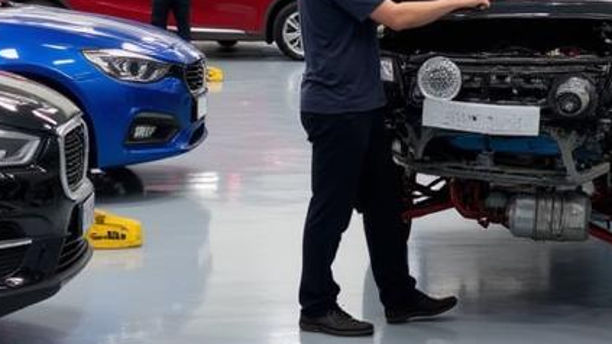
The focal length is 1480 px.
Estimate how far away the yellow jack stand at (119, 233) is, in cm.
715.6
